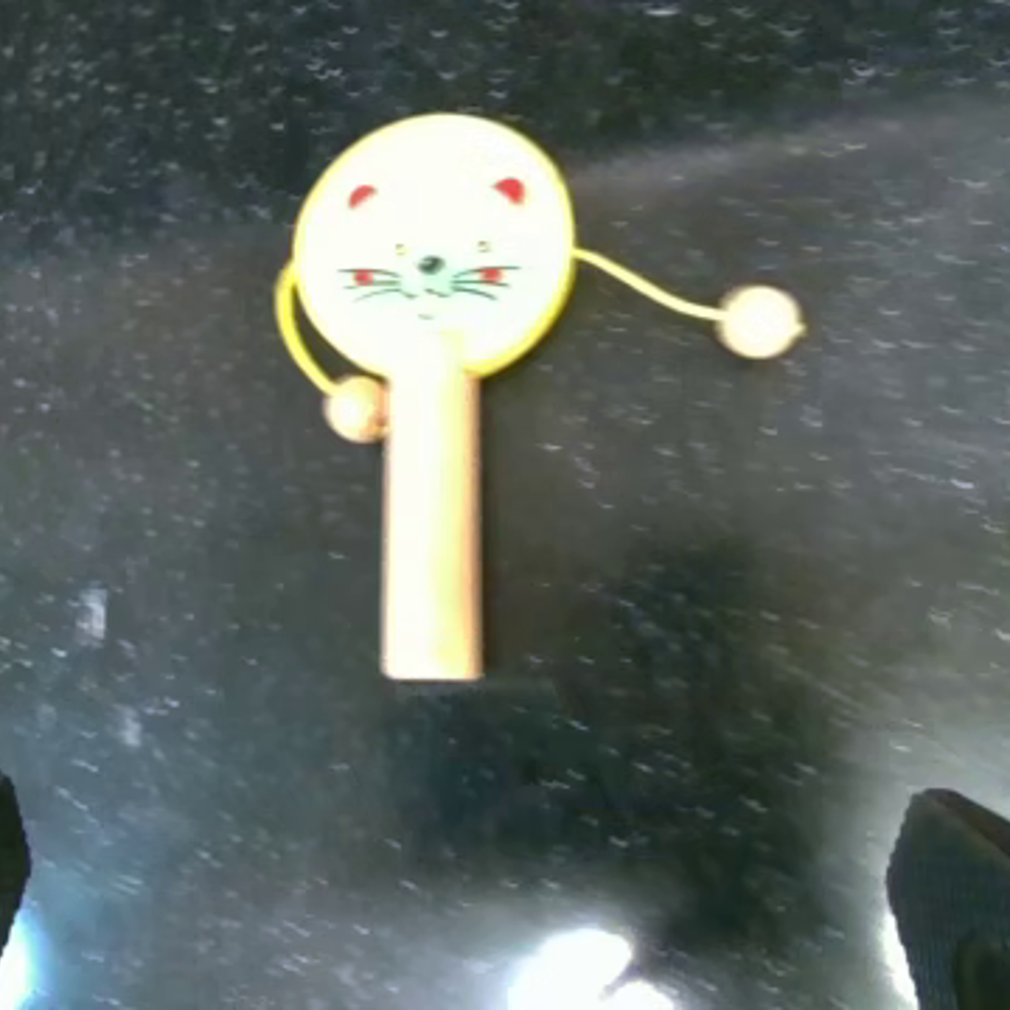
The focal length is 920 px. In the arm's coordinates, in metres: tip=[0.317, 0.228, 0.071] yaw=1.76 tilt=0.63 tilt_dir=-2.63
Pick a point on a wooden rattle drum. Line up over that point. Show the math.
Wooden rattle drum: pixel (433, 276)
Going straight down, the gripper lands at: (539, 725)
Offset right in the image ≈ -0.018 m
Offset up in the image ≈ 0.077 m
Image right, in the arm's axes = (cos(yaw), sin(yaw)) = (cos(1.76), sin(1.76)) = (-0.188, 0.982)
Image up, in the arm's axes = (-sin(yaw), cos(yaw)) = (-0.982, -0.188)
Move = offset right × image right + offset up × image up = -0.018 × (-0.188, 0.982) + 0.077 × (-0.982, -0.188) = (-0.072, -0.032) m
New position = tip + move = (0.317, 0.228) + (-0.072, -0.032) = (0.245, 0.196) m
Distance to move = √((-0.072)² + (-0.032)²) = 0.079 m
Lined up to begin with (within 0.02 m)? 0.079 ≥ 0.02, so no
